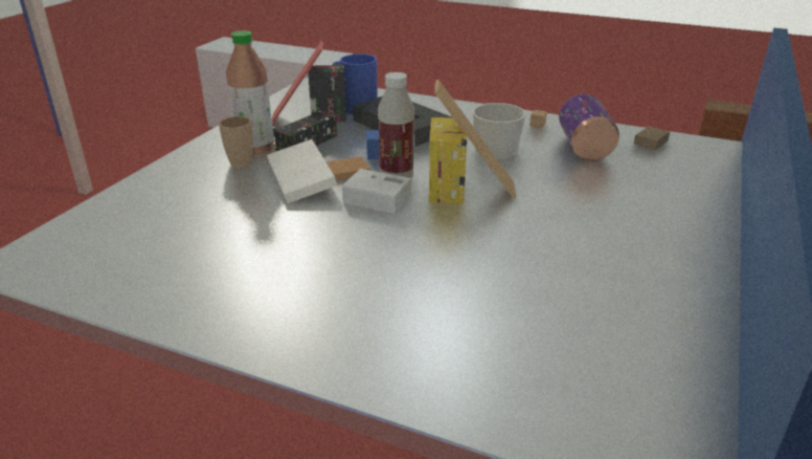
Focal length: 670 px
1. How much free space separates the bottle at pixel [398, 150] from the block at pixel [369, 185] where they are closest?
2.8 cm
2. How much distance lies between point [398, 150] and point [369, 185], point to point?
8.1 cm
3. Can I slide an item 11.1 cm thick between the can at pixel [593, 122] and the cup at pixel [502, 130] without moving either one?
No
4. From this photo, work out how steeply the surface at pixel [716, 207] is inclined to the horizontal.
0°
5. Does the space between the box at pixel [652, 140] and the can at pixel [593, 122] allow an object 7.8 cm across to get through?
No
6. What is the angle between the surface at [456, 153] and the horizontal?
90°
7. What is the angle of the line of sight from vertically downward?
59°
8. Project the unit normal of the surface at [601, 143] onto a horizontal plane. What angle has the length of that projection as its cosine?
0°
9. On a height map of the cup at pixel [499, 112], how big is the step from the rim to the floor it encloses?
6.0 cm
